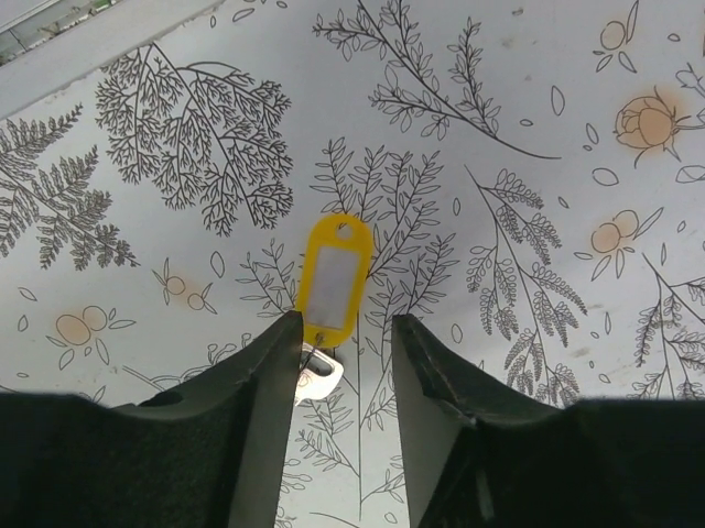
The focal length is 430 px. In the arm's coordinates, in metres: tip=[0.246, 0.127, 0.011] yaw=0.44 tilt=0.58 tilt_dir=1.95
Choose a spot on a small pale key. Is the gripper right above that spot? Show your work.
Small pale key: pixel (316, 381)
Where the gripper would land: (343, 316)
Error right in the picture ≈ -0.011 m
Error up in the picture ≈ -0.026 m
Picture right, in the arm's axes = (cos(yaw), sin(yaw)) = (cos(0.44), sin(0.44)) = (0.905, 0.426)
Picture up, in the arm's axes = (-sin(yaw), cos(yaw)) = (-0.426, 0.905)
Move = error right × picture right + error up × picture up = -0.011 × (0.905, 0.426) + (-0.026) × (-0.426, 0.905) = (0.001, -0.028) m
Target = tip + move = (0.246, 0.127) + (0.001, -0.028) = (0.247, 0.099) m
Length of the move = √(0.001² + (-0.028)²) = 0.028 m
Lined up (within 0.02 m)? 0.028 ≥ 0.02, so no
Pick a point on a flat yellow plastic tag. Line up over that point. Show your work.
Flat yellow plastic tag: pixel (332, 276)
Where the gripper would land: (343, 316)
Error right in the picture ≈ -0.004 m
Error up in the picture ≈ 0.015 m
Picture right, in the arm's axes = (cos(yaw), sin(yaw)) = (cos(0.44), sin(0.44)) = (0.905, 0.426)
Picture up, in the arm's axes = (-sin(yaw), cos(yaw)) = (-0.426, 0.905)
Move = error right × picture right + error up × picture up = -0.004 × (0.905, 0.426) + 0.015 × (-0.426, 0.905) = (-0.010, 0.012) m
Target = tip + move = (0.246, 0.127) + (-0.010, 0.012) = (0.236, 0.139) m
Length of the move = √((-0.010)² + 0.012²) = 0.016 m
Lined up to begin with (within 0.02 m)? 0.016 < 0.02, so yes
